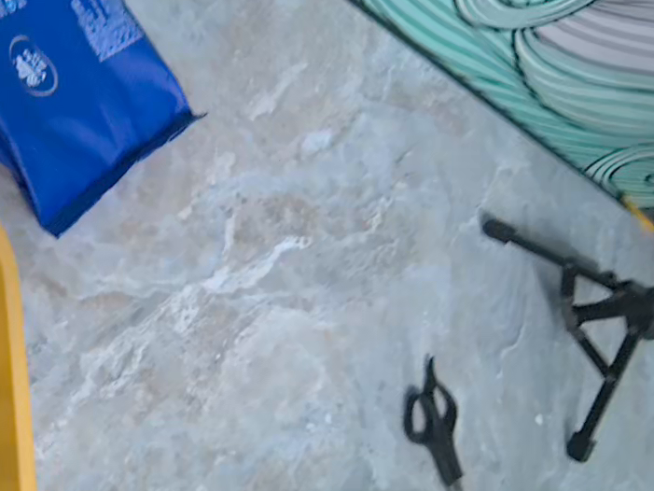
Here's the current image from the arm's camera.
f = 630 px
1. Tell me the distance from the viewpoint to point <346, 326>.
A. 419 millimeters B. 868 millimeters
A. 419 millimeters
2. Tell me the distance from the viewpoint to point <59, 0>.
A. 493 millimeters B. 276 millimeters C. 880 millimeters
B. 276 millimeters
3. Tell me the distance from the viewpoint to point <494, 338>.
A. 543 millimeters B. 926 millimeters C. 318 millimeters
A. 543 millimeters
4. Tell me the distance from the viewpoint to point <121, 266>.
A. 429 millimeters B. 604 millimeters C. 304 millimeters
C. 304 millimeters
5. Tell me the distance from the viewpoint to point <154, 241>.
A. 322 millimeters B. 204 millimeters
A. 322 millimeters
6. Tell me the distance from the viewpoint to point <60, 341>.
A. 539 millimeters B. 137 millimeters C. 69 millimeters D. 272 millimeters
D. 272 millimeters
